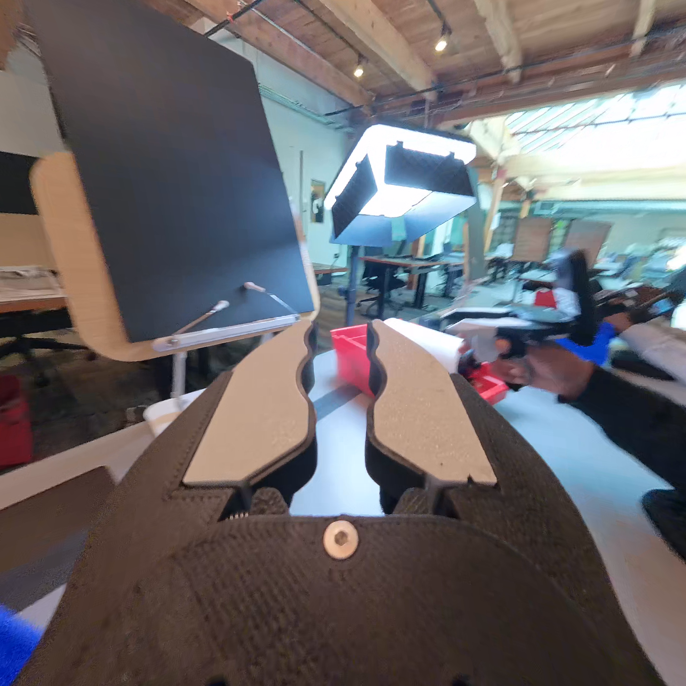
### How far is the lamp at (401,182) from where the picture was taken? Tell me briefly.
Measured from the camera, the lamp at (401,182) is 45.1 cm away.

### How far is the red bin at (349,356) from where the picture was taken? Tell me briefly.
Measured from the camera, the red bin at (349,356) is 58.5 cm away.

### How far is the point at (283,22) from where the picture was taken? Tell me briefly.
Measured from the camera, the point at (283,22) is 361.6 cm away.

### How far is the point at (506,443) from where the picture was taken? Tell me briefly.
Measured from the camera, the point at (506,443) is 7.2 cm away.

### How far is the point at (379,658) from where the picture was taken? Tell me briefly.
Measured from the camera, the point at (379,658) is 3.8 cm away.

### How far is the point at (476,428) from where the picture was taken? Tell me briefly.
Measured from the camera, the point at (476,428) is 7.5 cm away.

